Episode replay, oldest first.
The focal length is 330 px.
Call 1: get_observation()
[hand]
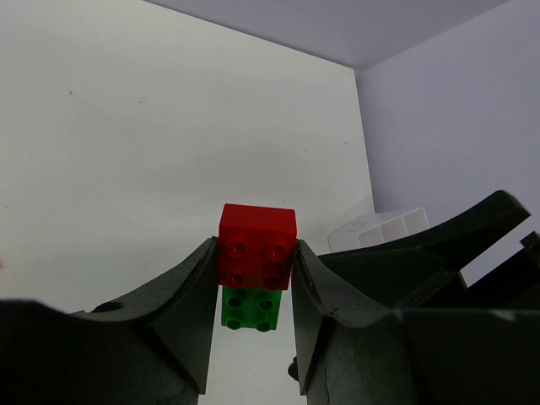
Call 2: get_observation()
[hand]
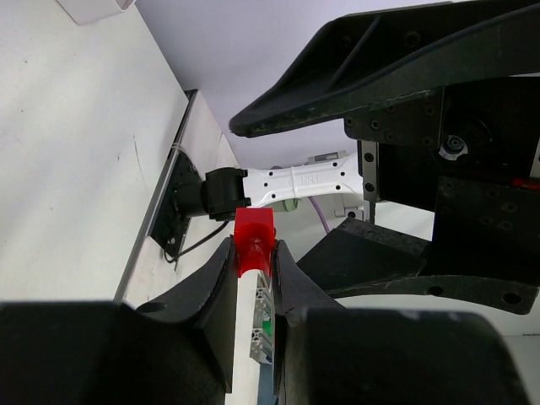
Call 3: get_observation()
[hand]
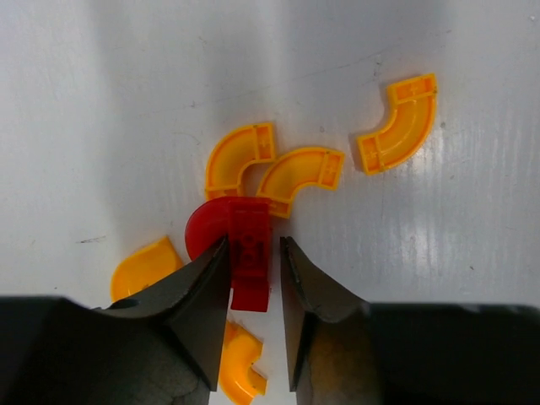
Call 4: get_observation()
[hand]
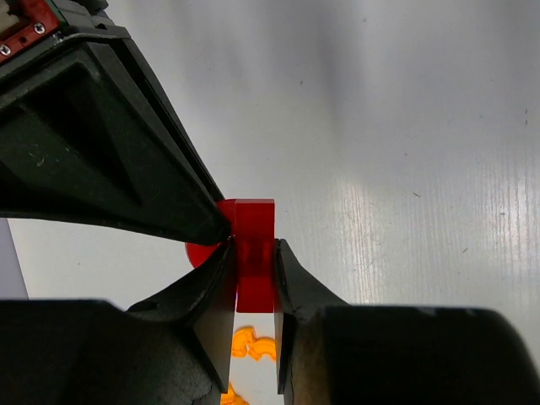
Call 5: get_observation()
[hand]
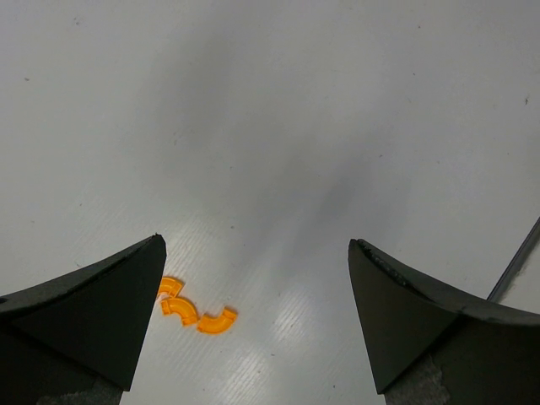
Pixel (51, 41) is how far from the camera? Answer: Approx. 352 mm
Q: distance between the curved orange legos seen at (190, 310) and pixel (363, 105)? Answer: Approx. 294 mm
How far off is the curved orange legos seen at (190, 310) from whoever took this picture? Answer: Approx. 342 mm
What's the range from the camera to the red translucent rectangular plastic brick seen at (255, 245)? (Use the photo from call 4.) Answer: Approx. 136 mm
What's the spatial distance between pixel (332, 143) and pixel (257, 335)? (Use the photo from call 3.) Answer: Approx. 100 mm
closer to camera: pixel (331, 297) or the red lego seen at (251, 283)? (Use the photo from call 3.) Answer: Pixel (331, 297)
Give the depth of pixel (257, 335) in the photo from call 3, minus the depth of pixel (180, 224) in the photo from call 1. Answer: -286 mm
